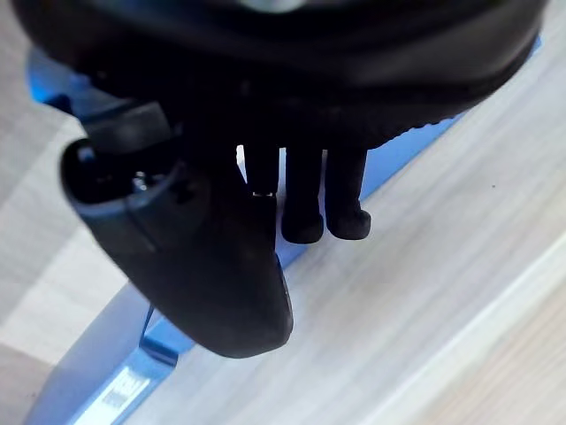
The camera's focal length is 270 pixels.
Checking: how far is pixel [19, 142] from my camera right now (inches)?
It's roughly 12.8 in from the lens.
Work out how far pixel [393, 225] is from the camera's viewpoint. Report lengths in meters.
Roughly 0.134 m.
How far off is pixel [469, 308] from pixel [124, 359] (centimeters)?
My estimate is 21.4 cm.
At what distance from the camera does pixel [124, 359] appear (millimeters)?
188 mm or so.
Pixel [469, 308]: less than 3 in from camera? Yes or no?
No
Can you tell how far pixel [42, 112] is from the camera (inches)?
12.7 in.
